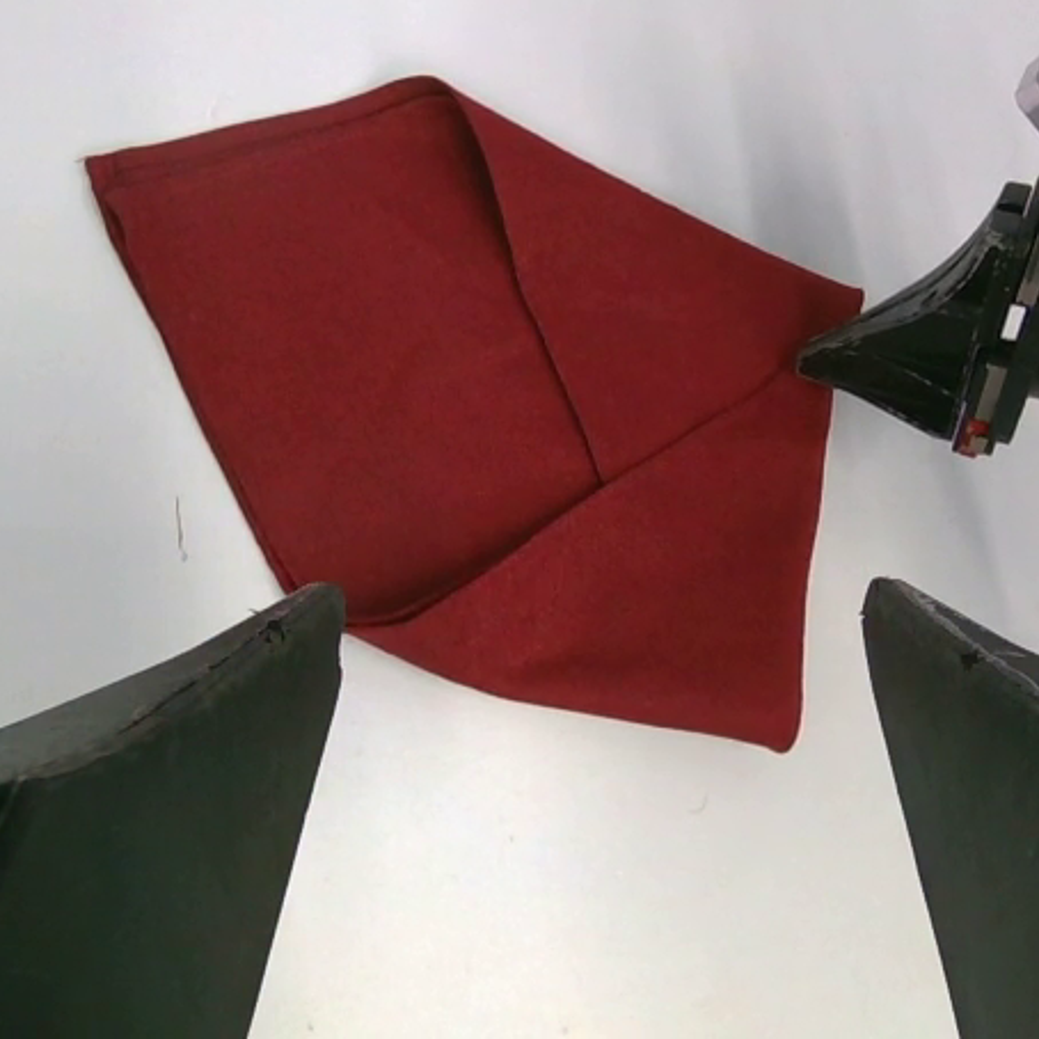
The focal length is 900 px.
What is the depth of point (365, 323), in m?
0.386
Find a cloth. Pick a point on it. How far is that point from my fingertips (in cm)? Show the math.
Where the fingertips would meet: pixel (600, 603), depth ≈ 14.9 cm
Cloth: pixel (500, 399), depth ≈ 40.3 cm
Forward = object depth − fingertip depth = 40.3 − 14.9 = 25.4 cm
Right of the fingertips ≈ -4.9 cm
Down from the fingertips ≈ -6.2 cm
Total distance = √(forward² + right² + down²) = √(25.4² + (-4.9)² + (-6.2)²) = 26.6 cm
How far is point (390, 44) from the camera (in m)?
0.416
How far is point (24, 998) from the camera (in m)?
0.072
